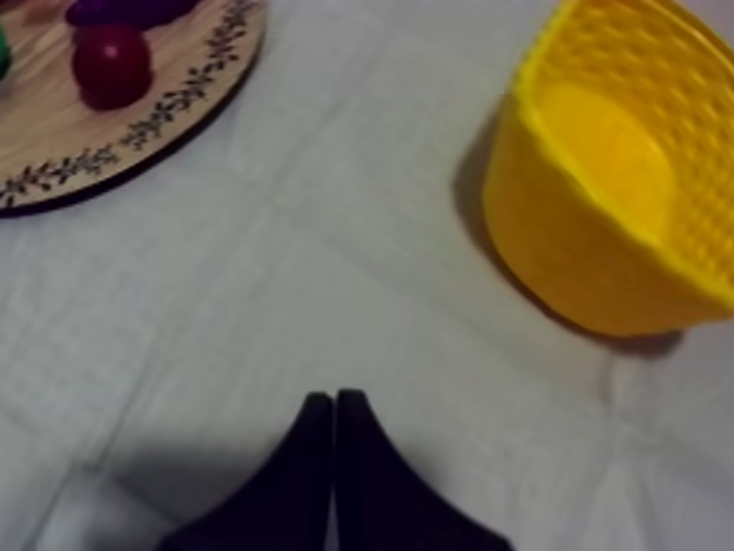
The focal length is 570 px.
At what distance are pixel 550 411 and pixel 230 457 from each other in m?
0.172

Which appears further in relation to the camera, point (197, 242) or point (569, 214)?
point (197, 242)

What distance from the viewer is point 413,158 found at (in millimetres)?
340

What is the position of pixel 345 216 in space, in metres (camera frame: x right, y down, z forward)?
(-0.012, -0.033, 0.314)

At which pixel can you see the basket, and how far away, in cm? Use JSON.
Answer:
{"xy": [639, 161], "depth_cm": 38.3}

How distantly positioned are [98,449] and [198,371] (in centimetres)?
6.2

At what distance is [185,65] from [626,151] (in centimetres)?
31.0

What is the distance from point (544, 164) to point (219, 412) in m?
0.186

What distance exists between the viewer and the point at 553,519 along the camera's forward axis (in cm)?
27.5

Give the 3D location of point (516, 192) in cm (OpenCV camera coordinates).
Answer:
(7.2, -4.0, 26.7)

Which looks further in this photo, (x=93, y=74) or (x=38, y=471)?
(x=93, y=74)

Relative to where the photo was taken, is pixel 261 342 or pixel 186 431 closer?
pixel 186 431

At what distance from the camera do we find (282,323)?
282 mm

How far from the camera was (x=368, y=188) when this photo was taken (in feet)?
1.064

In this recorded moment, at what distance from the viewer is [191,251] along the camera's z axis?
28.5cm

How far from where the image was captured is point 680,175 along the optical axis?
0.376 metres

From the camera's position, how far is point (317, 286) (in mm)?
294

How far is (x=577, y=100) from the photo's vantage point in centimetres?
38.5
